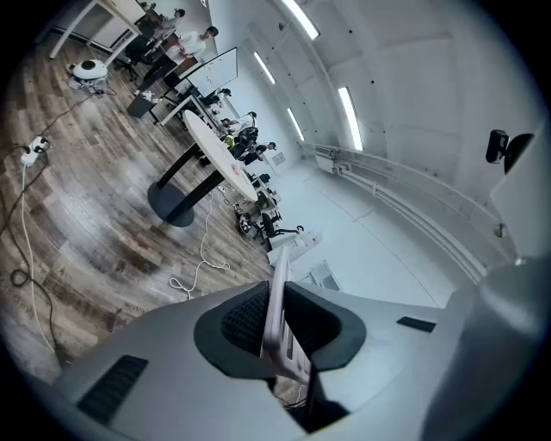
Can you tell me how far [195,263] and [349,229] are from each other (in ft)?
10.032

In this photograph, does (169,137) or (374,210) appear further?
(374,210)

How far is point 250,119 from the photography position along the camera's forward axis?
2277mm

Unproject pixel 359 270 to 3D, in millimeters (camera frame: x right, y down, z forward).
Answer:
(1642, 986, 2200)

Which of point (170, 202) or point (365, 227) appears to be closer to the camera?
point (170, 202)

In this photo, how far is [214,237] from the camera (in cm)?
162.3

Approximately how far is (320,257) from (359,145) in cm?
252.4

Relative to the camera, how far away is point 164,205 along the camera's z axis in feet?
3.533

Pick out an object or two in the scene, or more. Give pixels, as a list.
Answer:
- calculator [277,302]

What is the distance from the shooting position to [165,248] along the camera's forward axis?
2.838ft

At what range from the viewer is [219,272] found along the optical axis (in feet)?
4.306

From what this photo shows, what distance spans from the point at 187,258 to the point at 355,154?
464.0 cm

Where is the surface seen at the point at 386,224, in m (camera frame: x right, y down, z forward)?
(2.517, 0.107, 2.443)

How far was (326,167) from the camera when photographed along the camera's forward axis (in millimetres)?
4275

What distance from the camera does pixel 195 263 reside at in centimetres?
107.7

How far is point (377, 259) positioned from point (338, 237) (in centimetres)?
97.7

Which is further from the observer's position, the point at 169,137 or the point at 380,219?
the point at 380,219

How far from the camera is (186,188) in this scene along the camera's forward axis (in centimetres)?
159.0
